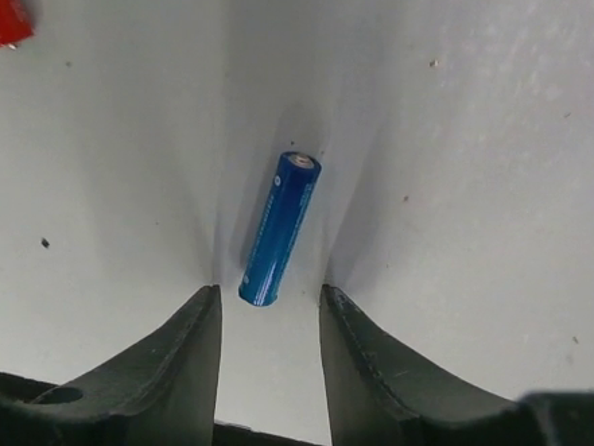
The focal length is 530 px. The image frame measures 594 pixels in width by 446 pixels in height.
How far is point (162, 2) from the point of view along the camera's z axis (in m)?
0.118

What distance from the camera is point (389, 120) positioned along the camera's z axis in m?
0.128

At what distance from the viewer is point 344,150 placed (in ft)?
0.436

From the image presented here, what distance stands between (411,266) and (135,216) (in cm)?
7.9

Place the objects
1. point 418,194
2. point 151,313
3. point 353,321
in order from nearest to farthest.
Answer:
1. point 353,321
2. point 418,194
3. point 151,313

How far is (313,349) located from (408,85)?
0.086 metres

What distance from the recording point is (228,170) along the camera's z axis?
5.42 inches

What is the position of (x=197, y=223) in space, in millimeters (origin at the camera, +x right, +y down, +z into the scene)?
(-28, 0, 146)

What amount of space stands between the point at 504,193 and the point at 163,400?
0.331 feet

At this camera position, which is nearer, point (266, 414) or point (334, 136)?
point (334, 136)

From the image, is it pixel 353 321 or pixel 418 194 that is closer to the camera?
pixel 353 321

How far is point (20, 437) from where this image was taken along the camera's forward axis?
38mm

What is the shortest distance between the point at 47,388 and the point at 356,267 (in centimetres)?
12.4

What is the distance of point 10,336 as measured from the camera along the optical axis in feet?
0.568

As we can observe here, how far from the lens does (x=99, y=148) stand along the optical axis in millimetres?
137

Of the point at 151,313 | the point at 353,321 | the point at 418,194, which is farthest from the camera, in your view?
the point at 151,313

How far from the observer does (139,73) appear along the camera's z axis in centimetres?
12.6

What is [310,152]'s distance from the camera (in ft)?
0.439

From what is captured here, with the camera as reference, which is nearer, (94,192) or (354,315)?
(354,315)

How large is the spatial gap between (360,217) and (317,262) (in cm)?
1.9

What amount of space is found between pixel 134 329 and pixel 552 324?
12.8cm

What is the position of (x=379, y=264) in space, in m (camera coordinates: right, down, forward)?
(0.023, 0.012, 0.149)

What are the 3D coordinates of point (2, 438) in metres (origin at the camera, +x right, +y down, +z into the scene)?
(-0.021, 0.015, 0.035)
